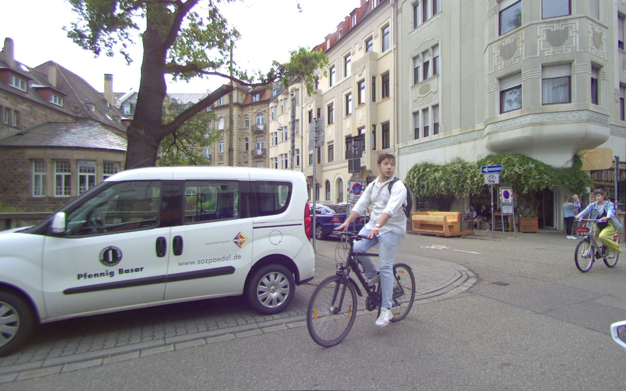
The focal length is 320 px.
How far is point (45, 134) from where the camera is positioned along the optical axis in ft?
76.3

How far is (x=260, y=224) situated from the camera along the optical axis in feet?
13.2

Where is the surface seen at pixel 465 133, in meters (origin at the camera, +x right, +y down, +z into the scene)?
(8.35, -3.44, 17.89)

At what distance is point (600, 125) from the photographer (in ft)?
47.1

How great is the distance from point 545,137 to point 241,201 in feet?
50.1

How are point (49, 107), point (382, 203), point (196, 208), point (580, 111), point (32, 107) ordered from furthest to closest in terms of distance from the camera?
point (49, 107), point (32, 107), point (580, 111), point (382, 203), point (196, 208)

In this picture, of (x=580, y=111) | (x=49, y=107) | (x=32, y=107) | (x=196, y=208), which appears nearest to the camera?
(x=196, y=208)

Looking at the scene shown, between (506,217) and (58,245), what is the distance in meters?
16.9

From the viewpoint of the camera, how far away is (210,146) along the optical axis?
54.5m

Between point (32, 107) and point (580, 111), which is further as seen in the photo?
point (32, 107)

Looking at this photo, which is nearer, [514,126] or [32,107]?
[514,126]

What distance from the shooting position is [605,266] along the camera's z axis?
6933 millimetres

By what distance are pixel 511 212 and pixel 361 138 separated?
1413 cm

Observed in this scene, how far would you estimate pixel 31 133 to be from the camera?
23.3 metres

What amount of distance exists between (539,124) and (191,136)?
1468cm

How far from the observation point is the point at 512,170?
47.1 ft

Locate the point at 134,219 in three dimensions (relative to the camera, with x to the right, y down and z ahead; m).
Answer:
(-2.02, 0.23, 3.59)

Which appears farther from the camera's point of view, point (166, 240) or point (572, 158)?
point (572, 158)

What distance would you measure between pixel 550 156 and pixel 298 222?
49.6 ft

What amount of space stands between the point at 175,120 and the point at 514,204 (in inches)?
602

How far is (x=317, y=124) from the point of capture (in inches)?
335

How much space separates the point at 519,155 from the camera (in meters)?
14.9

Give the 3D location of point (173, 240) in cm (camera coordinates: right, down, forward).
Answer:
(-157, 46, 356)
